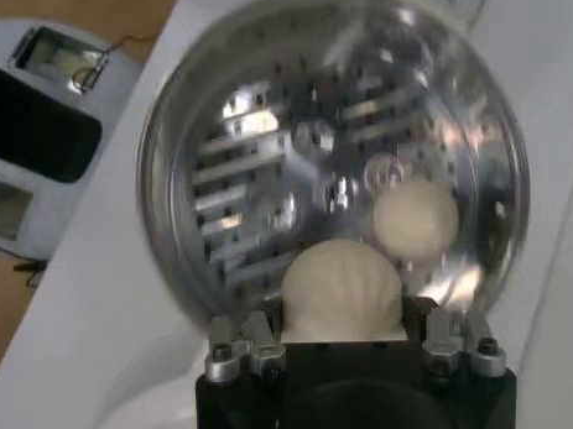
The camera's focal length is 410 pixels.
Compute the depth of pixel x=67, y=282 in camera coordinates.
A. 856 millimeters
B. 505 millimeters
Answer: B
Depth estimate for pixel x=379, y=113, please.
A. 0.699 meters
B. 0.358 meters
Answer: B
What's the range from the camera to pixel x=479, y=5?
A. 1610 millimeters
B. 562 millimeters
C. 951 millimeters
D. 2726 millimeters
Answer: B
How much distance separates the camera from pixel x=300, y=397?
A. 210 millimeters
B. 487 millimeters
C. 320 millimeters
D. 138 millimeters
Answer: D
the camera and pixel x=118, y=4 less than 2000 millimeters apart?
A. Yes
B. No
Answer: A
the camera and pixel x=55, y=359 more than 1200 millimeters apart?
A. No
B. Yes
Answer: A
